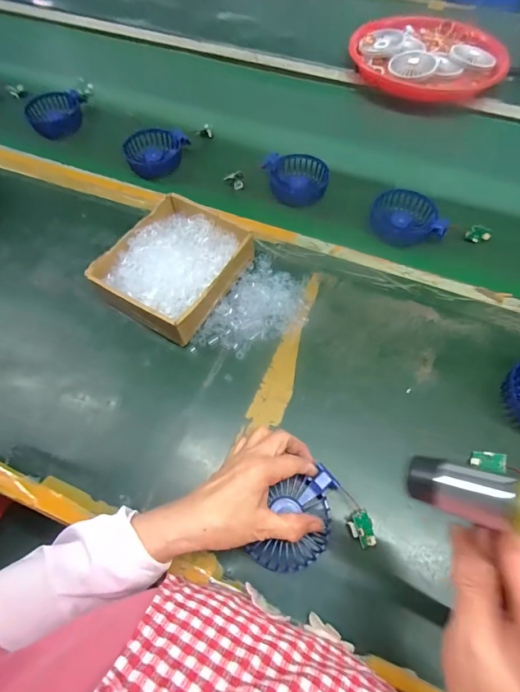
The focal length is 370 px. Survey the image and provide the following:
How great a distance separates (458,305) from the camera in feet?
1.524

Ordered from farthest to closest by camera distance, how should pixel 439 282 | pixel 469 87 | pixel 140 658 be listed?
pixel 469 87
pixel 439 282
pixel 140 658

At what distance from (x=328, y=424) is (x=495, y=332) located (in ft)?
0.770

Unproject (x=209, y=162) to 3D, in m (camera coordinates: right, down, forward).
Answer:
(-0.084, -0.303, 0.614)

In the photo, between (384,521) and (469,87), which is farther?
(469,87)

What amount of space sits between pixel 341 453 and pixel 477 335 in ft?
0.729

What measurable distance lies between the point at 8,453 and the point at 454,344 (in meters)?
0.516

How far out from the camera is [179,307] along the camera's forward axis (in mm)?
422

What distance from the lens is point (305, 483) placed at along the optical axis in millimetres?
354

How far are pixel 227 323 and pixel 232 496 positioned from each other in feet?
0.703

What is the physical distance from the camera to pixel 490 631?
0.618 feet

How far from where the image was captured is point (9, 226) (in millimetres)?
575

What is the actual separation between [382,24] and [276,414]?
82.2 centimetres

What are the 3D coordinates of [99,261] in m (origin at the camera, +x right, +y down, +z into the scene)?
(-0.194, -0.102, 0.451)

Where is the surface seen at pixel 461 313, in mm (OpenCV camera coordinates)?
(250, -41, 461)

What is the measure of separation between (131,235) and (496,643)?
1.591 ft

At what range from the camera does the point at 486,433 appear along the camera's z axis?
40.4 centimetres

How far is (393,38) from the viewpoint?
2.352 feet

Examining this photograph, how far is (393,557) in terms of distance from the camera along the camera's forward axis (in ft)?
1.153

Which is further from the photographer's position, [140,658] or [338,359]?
[338,359]

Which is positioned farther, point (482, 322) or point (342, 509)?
point (482, 322)

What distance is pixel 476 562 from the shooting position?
0.197 metres

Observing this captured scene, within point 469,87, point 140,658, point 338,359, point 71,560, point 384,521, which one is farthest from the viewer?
point 469,87
